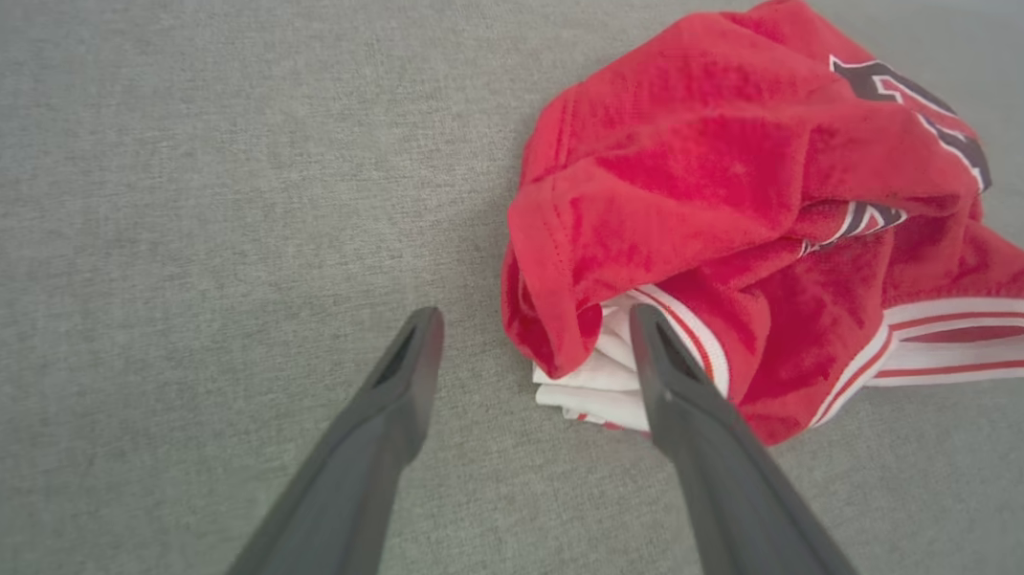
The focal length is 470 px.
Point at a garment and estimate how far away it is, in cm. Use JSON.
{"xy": [746, 187], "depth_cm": 16.8}
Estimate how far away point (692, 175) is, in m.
0.171
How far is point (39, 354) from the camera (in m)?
0.154
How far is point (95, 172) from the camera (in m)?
0.184
